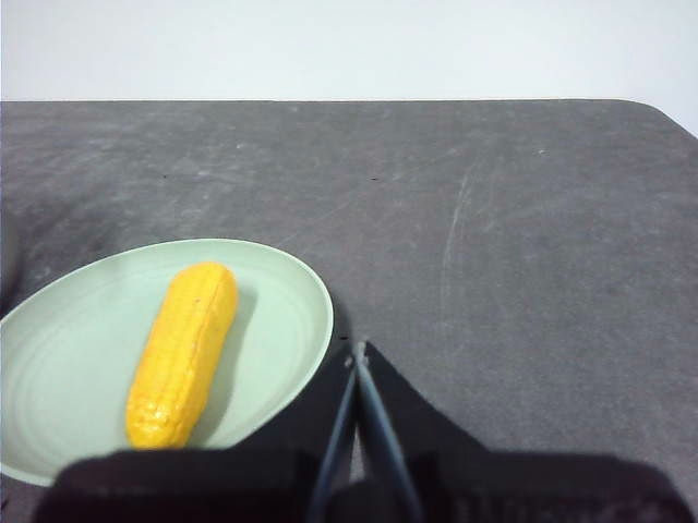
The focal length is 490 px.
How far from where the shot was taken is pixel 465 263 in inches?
15.03

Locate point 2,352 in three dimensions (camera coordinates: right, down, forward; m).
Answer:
(-0.206, 0.054, 0.286)

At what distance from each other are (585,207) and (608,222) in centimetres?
3.0

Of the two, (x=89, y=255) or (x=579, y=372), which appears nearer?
(x=579, y=372)

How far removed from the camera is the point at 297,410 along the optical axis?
3.61 inches

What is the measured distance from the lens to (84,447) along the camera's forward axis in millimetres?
247

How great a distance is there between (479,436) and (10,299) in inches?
13.20

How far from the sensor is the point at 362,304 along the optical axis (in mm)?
343

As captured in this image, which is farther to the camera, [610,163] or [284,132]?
[284,132]

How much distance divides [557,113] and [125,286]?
23.44 inches

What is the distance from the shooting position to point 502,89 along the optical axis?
2.426 feet

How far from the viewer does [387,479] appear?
8.8cm

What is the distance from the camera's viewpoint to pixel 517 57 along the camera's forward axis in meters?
0.710

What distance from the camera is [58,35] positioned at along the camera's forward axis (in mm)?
749

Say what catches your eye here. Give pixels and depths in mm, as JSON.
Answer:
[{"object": "plate", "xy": [285, 316], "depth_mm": 324}, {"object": "corn", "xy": [183, 351], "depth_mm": 253}]

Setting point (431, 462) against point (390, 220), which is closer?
point (431, 462)

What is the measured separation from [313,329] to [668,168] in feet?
1.427

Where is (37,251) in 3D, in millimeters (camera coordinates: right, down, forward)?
(-267, -7, 412)
